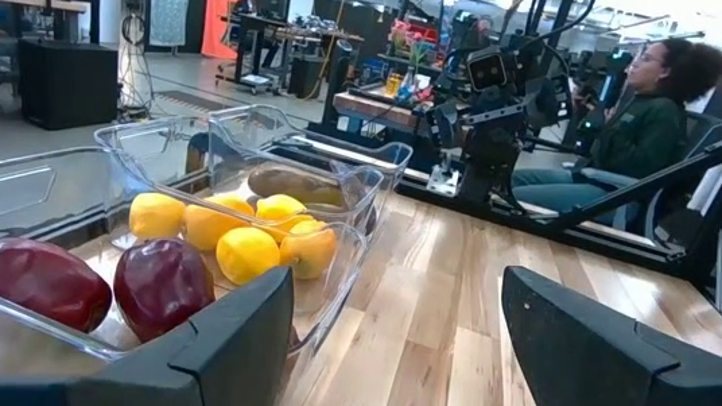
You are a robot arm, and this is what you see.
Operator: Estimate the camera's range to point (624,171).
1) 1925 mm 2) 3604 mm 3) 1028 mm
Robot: 1
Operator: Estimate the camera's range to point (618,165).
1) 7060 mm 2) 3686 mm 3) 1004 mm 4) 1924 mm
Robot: 4
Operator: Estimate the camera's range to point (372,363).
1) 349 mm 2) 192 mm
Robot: 1
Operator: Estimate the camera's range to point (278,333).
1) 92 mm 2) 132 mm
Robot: 1
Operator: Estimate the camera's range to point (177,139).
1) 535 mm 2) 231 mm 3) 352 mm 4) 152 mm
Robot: 1
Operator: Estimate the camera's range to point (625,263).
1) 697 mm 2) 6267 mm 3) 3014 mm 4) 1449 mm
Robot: 1
